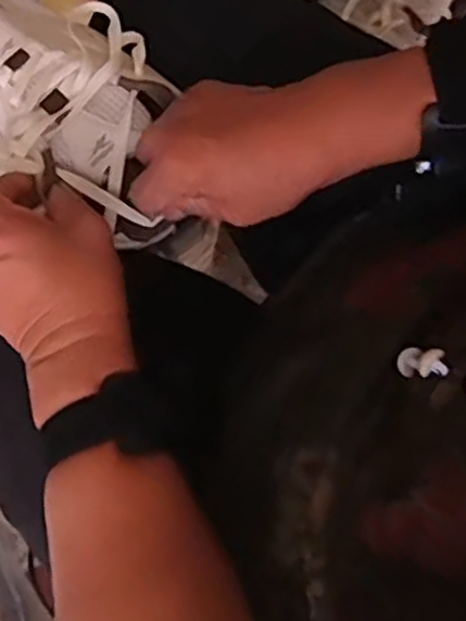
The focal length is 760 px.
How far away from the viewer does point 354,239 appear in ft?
1.348

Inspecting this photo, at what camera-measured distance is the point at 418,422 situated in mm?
269

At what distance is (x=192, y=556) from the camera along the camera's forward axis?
344mm

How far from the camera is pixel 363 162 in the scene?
37.9cm

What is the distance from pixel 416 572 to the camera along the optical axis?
0.792ft

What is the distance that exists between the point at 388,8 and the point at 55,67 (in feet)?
1.214

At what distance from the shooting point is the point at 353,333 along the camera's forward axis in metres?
0.351

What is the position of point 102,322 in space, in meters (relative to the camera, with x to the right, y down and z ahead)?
(-0.064, 0.005, 0.376)

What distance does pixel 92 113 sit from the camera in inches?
17.75

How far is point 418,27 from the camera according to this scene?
0.690m

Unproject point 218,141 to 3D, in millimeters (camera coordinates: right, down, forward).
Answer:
(-7, -84, 376)

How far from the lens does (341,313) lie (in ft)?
1.210

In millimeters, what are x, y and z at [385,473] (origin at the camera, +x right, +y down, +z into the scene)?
(45, 48, 265)
